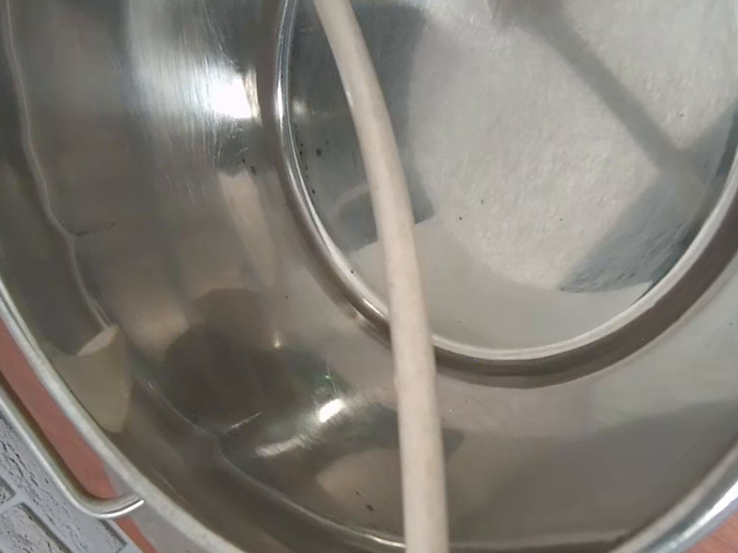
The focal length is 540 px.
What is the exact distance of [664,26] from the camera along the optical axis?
212 millimetres

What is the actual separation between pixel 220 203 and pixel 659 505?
21.6 cm

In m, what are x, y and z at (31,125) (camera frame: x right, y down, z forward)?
(-0.117, -0.048, 0.214)

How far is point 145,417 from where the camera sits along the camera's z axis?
0.213 metres

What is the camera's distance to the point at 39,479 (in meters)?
0.652

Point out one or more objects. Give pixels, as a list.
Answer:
- spoon (397,245)

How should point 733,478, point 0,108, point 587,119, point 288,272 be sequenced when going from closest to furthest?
point 733,478 → point 0,108 → point 587,119 → point 288,272

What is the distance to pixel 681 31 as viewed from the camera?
20.9 cm

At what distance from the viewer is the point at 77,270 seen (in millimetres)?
224

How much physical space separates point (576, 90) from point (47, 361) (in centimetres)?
23.0

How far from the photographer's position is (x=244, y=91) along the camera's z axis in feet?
0.863

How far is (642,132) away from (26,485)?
0.704m

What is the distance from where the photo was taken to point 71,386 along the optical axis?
206mm

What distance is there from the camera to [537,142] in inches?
9.78

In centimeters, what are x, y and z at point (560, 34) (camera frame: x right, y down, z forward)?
(8.2, -9.5, 23.3)

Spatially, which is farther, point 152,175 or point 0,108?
point 152,175

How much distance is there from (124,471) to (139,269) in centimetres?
7.9

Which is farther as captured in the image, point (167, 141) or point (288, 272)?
point (288, 272)
